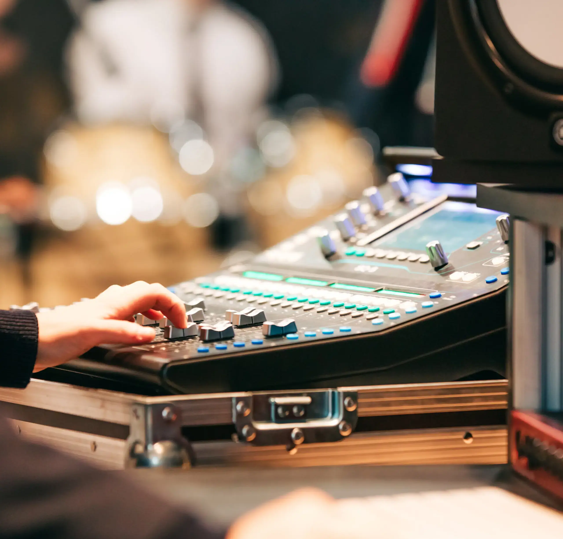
In camera coordinates, the blue glowing screen seen at (443, 229) has a depth of 50.8 in.
Lengthwise, the metal case latch seen at (294, 417) comes in at around 4.1 in.
The nearer to the camera, of the metal case latch seen at (294, 417) and the green lit strip seen at (352, 287), is the metal case latch.
